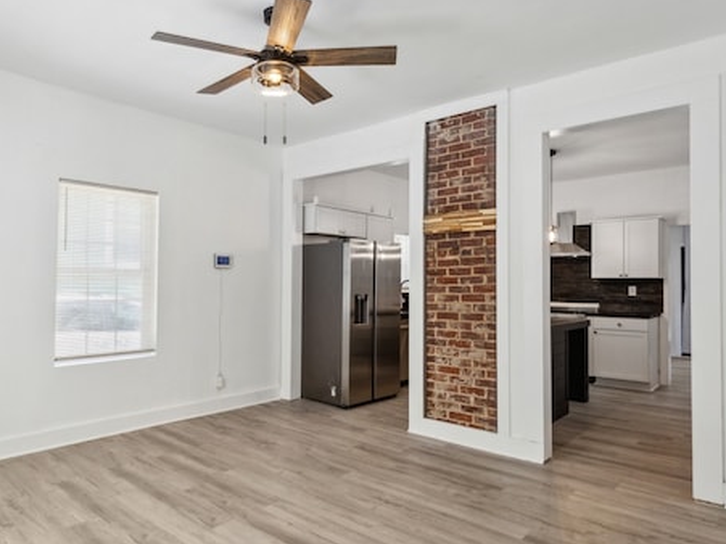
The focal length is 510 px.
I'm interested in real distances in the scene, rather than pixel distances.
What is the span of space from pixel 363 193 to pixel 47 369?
4.32 m

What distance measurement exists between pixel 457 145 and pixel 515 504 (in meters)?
2.72

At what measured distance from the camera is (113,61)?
339cm

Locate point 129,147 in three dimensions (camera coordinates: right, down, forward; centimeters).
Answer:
(-204, -109, 424)

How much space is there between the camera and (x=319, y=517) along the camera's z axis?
9.09 ft

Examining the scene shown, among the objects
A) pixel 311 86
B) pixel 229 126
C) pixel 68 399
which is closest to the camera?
pixel 311 86

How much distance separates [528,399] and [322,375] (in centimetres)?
225

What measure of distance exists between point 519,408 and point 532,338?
531 millimetres

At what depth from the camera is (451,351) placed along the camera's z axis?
4.27 metres

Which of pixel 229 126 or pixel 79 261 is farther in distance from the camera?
pixel 229 126

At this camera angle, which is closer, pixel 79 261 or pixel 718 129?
pixel 718 129

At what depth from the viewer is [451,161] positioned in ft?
14.3

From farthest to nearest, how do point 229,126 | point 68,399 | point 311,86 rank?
point 229,126 > point 68,399 > point 311,86

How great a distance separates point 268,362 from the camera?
5456 millimetres

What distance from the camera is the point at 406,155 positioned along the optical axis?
183 inches

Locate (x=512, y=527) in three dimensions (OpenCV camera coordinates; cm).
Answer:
(78, 136, 277)

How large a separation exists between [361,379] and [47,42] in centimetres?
401

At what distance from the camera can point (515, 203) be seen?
4007 millimetres

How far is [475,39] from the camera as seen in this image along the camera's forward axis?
3284 mm

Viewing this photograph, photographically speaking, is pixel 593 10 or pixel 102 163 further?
pixel 102 163

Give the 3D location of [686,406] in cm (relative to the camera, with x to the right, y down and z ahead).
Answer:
(338, 143, 575)

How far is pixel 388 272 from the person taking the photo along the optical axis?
5774 millimetres

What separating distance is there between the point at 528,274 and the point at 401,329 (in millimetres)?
2463
